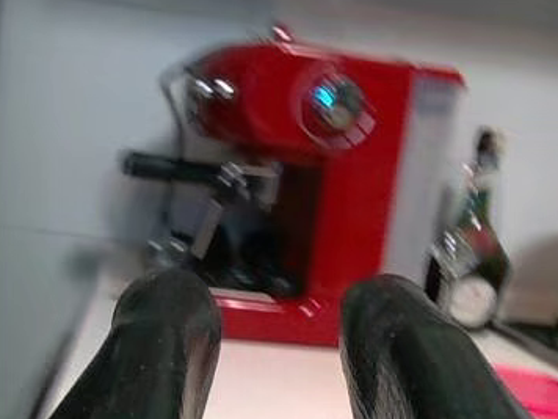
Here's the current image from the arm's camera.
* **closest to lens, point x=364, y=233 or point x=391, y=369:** point x=391, y=369
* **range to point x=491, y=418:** 64 mm
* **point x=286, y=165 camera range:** 664 mm
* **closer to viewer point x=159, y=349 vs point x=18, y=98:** point x=159, y=349
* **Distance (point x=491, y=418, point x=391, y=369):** 15 mm
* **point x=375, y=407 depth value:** 83 mm
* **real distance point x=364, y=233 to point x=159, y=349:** 545 mm
